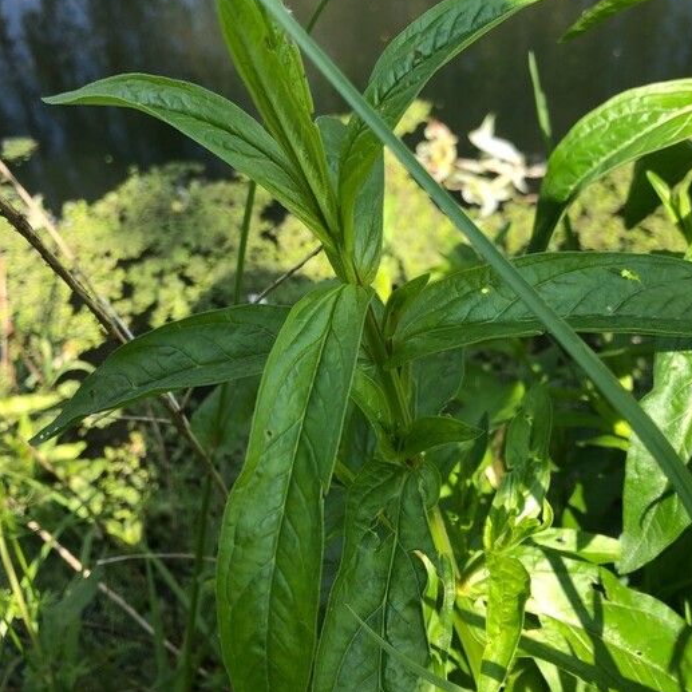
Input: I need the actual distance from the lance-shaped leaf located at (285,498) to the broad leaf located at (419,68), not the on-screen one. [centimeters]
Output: 11.1cm.
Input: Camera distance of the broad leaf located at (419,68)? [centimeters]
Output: 33.3cm.
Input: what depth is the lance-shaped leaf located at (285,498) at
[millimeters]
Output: 308mm.
